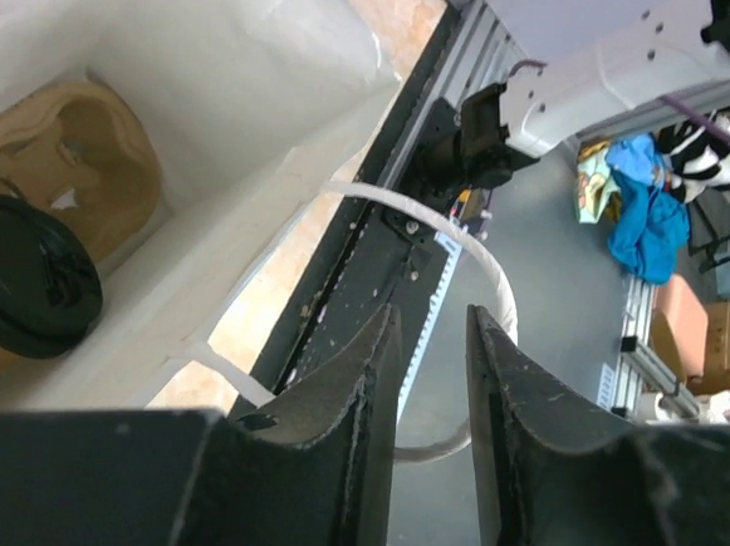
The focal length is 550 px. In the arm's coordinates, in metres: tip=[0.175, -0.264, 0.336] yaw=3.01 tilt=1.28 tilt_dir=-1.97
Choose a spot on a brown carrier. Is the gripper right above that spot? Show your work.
Brown carrier: at (67, 166)
Spot straight below the gripper: (123, 378)
Error right in the image ≈ -0.063 m
Error up in the image ≈ 0.133 m
Image right, in the arm's axes = (cos(yaw), sin(yaw)) = (cos(3.01), sin(3.01)) = (-0.991, 0.131)
Image up, in the arm's axes = (-sin(yaw), cos(yaw)) = (-0.131, -0.991)
Move = error right × image right + error up × image up = -0.063 × (-0.991, 0.131) + 0.133 × (-0.131, -0.991) = (0.045, -0.140) m
Target = tip + move = (0.175, -0.264) + (0.045, -0.140) = (0.220, -0.404) m
Length of the move = √(0.045² + (-0.140)²) = 0.147 m
Lined up (within 0.02 m)? 0.147 ≥ 0.02, so no
